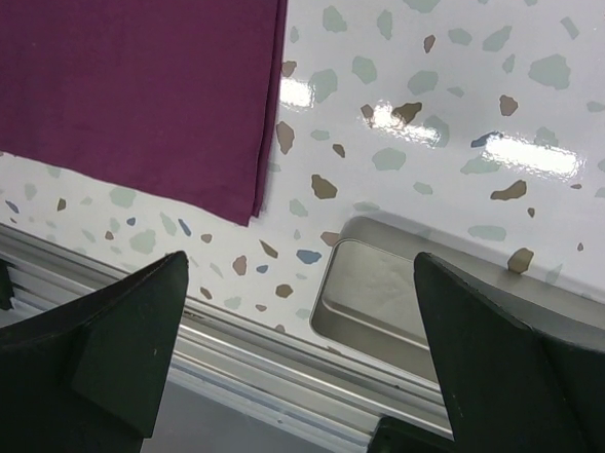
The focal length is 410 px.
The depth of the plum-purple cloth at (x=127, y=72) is 26.6 cm.
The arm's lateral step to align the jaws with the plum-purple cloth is 11.6 cm to the left.
